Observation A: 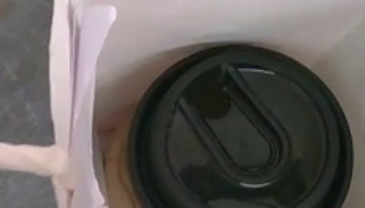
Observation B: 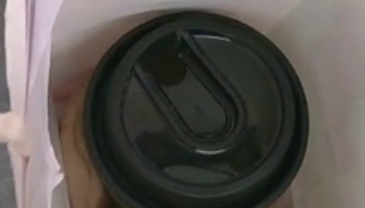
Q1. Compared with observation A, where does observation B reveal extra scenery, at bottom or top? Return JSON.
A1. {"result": "bottom"}

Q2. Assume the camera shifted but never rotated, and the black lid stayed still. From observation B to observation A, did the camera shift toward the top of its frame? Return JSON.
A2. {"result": "yes"}

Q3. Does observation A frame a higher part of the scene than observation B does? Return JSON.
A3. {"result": "yes"}

